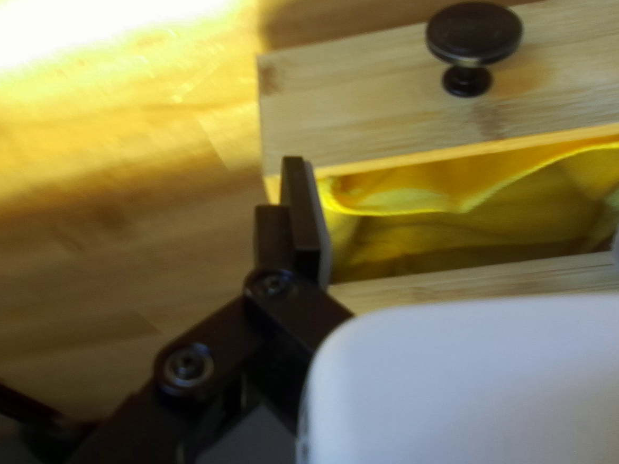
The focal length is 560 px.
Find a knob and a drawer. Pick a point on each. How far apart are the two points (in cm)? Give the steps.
Knob: at (472, 30), depth ~ 18.8 cm
Drawer: at (501, 169), depth ~ 20.8 cm
Offset in the image plane ~ 5.0 cm
Depth offset = 20.8 - 18.8 = 2.0 cm
Distance = sqrt(offset in the image plane**2 + depth offset**2) = sqrt(5.0**2 + 2.0**2) = 5.4 cm
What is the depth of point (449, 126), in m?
0.196
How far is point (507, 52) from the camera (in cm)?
18.1
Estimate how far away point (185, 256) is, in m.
0.391
